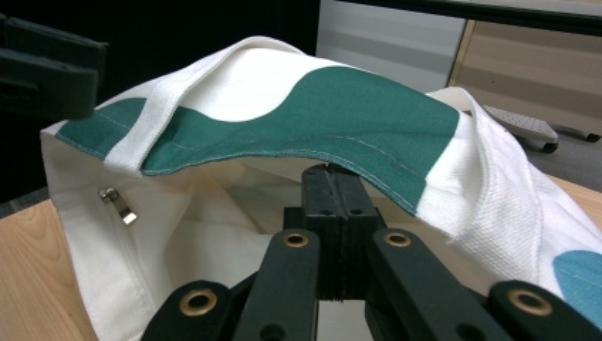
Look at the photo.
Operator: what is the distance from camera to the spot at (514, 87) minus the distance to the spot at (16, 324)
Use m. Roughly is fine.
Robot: 0.97 metres.
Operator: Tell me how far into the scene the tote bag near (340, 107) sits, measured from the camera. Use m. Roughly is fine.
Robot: 0.18 metres.
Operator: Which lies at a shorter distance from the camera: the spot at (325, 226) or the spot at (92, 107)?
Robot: The spot at (325, 226).
